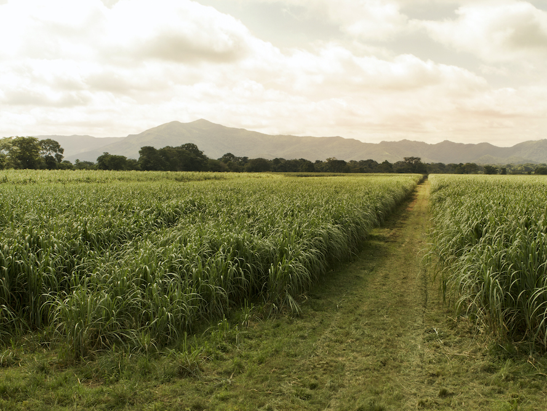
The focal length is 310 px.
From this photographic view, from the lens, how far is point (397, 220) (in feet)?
49.2

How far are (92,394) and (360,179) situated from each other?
109ft

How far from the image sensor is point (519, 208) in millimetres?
8065

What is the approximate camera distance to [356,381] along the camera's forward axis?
11.8 feet

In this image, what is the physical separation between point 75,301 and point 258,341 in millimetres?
2593

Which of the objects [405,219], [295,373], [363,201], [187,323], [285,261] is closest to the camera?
[295,373]

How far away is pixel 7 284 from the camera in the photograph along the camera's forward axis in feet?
15.6

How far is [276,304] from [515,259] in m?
3.77

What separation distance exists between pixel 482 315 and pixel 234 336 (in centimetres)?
365

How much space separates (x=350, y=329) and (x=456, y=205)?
27.4 feet

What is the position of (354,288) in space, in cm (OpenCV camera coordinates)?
(173, 177, 658)

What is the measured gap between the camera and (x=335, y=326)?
493 cm

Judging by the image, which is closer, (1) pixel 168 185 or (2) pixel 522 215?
(2) pixel 522 215

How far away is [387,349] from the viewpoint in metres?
4.26

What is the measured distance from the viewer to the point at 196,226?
7607 millimetres

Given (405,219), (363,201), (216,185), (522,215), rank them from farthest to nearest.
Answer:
(216,185) → (405,219) → (363,201) → (522,215)

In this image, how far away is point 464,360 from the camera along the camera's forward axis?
394 centimetres

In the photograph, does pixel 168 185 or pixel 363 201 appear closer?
pixel 363 201

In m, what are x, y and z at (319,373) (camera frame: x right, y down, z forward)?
(0.56, 2.04, 3.73)

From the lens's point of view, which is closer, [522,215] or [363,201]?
[522,215]

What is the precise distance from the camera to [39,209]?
9.51m

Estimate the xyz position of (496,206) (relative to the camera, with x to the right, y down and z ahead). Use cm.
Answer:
(635, 2, 876)

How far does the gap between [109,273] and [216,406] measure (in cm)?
315
